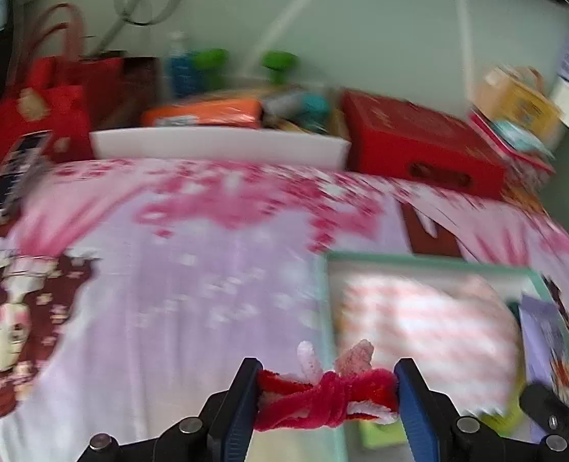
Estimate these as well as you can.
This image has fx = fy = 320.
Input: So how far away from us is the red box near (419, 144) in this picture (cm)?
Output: About 50.8 centimeters.
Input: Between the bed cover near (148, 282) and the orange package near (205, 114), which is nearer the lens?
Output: The bed cover.
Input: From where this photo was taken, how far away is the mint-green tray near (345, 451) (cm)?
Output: About 16.5 centimeters.
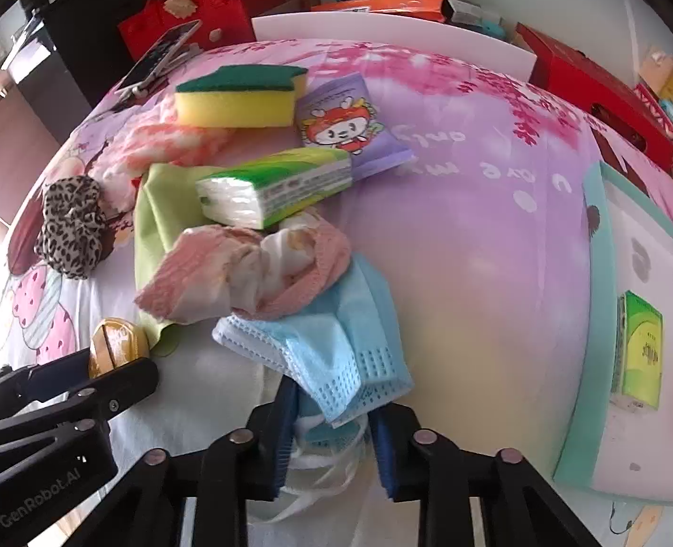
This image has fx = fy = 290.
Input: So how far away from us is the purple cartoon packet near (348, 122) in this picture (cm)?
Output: About 16.1 centimeters.
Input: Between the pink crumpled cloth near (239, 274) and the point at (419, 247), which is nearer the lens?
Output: The pink crumpled cloth near (239, 274).
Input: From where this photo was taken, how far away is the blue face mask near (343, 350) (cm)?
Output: About 9.1 centimeters.
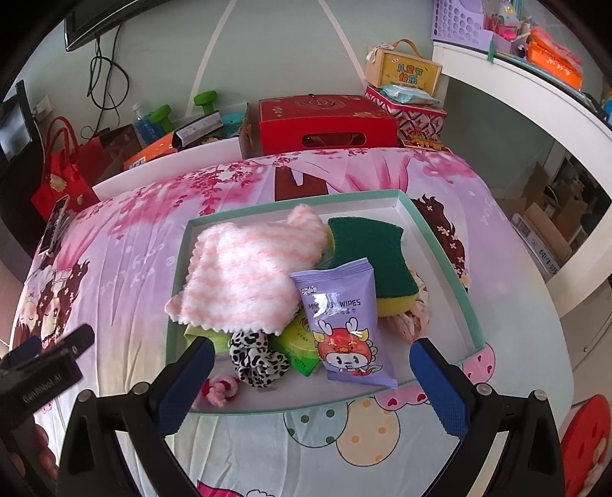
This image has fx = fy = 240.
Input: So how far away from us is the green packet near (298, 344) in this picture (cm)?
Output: About 18.2 centimeters.
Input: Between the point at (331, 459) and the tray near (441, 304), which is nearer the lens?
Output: The point at (331, 459).
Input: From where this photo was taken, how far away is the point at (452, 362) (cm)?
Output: About 18.6 centimeters.
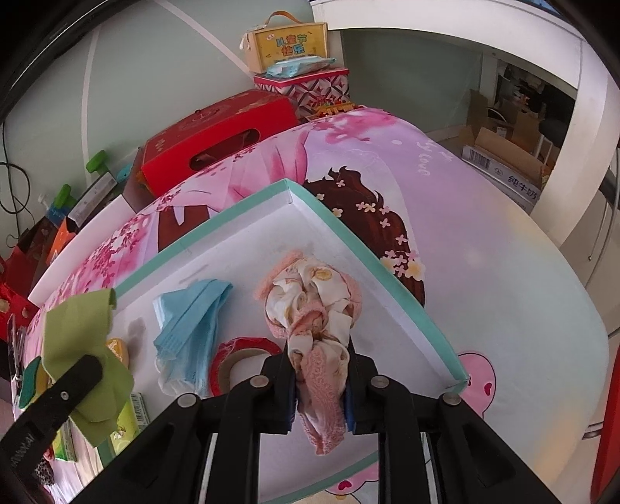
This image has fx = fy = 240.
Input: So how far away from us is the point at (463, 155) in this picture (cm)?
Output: About 38.1 centimeters.
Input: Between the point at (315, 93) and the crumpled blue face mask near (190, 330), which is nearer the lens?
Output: The crumpled blue face mask near (190, 330).
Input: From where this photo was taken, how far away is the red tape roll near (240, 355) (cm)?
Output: About 15.3 centimeters.
